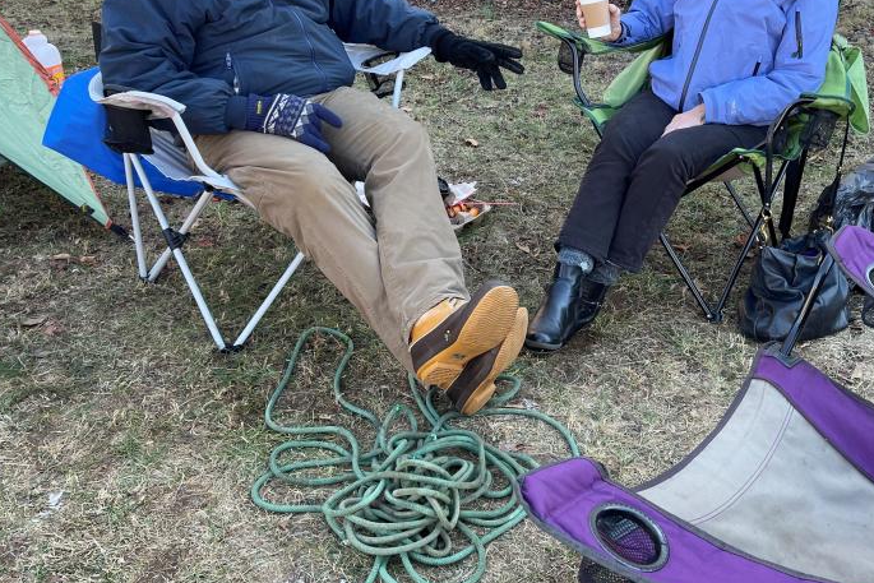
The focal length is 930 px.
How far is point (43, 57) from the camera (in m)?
3.648
